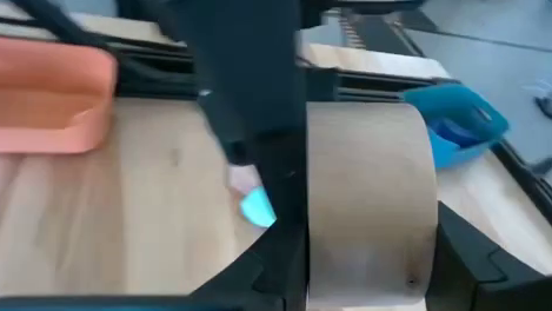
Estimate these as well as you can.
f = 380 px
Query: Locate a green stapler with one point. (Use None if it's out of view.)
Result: None
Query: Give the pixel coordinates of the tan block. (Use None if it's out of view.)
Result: <367, 196>
